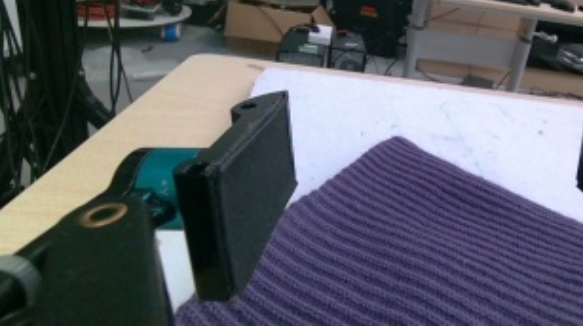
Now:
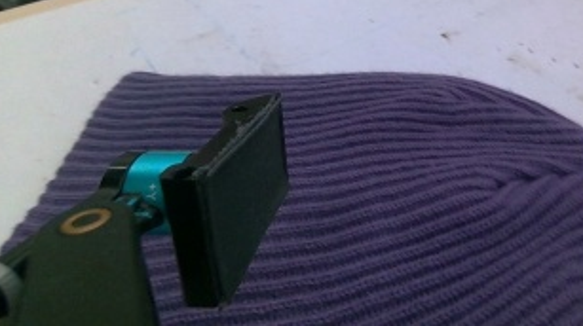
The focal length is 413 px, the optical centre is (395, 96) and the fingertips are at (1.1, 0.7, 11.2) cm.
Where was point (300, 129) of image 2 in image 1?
[527, 245]
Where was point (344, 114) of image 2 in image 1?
[573, 254]
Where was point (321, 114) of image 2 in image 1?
[550, 243]
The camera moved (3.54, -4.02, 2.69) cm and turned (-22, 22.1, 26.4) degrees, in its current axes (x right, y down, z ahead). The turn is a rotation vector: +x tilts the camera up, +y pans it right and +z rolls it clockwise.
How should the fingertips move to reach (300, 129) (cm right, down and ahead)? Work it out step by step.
In image 1: (527, 245)
Lens distortion: small
Corrected for the turn = (527, 245) rotated by (22, -22.1, -26.4) degrees = (377, 49)
Shift in y = 49 − 129 = -80 px
Pixels from centre = 49 − 96 = -47 px
Depth = (focal length × move down − pixels from centre × move ahead) / shift = (413 × (-4.02) − (-47) × 2.69) / (-80) = (-1660.26 − (-126.43)) / (-80) = -1533.83 / (-80) = 19.2 cm
Right of the camera = (x − centre x) × depth / focal length = (300 − 395) × 19.2 / 413 = -4.4 cm
Down from the camera = (y − centre y) × depth / focal length = (129 − 96) × 19.2 / 413 = 1.5 cm
From the fingertips = (right, down, depth) − fingertips = (-4.4, 1.5, 19.2) − (1.1, 0.7, 11.2) = (-5.5, 0.8, 8.0) cm
Would the fingertips close on that exact spot? no
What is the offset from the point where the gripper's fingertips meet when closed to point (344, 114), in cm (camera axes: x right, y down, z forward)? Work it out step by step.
In image 1: (573, 254)
Lens distortion: small
Corrected for the turn = (573, 254) rotated by (22, -22.1, -26.4) degrees = (414, 37)
Shift in y = 37 − 114 = -77 px
Pixels from centre = 37 − 96 = -59 px
Depth = (focal length × move down − pixels from centre × move ahead) / shift = (413 × (-4.02) − (-59) × 2.69) / (-77) = (-1660.26 − (-158.71)) / (-77) = -1501.55 / (-77) = 19.5 cm
Right of the camera = (x − centre x) × depth / focal length = (344 − 395) × 19.5 / 413 = -2.4 cm
Down from the camera = (y − centre y) × depth / focal length = (114 − 96) × 19.5 / 413 = 0.8 cm
From the fingertips = (right, down, depth) − fingertips = (-2.4, 0.8, 19.5) − (1.1, 0.7, 11.2) = (-3.5, 0.1, 8.3) cm
Would the fingertips close on that exact spot? no
